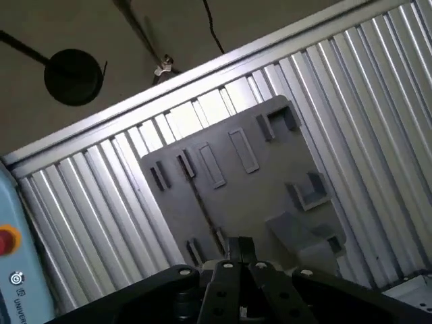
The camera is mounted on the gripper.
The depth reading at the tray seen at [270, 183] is 34.6 centimetres.
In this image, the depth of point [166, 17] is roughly 110.2 centimetres.
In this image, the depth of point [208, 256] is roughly 34.8 centimetres.
